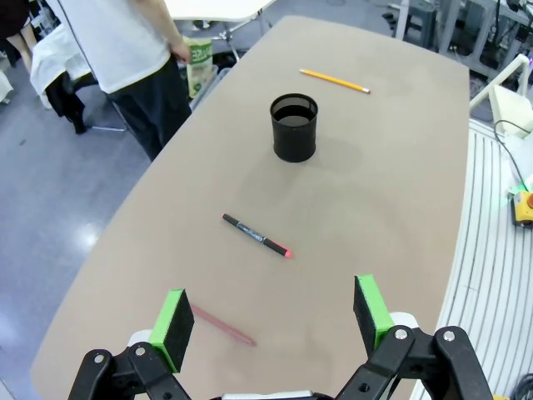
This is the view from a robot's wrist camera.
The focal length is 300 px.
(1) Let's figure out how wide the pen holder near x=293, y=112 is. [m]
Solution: The pen holder near x=293, y=112: about 0.071 metres.
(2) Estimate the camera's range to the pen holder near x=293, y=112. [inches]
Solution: About 21.3 inches.
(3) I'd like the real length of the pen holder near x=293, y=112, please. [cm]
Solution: It's about 12.6 centimetres long.
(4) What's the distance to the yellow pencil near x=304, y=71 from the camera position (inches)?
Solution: Close to 27.0 inches.
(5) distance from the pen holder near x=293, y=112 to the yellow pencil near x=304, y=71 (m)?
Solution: I'd say 0.217 metres.
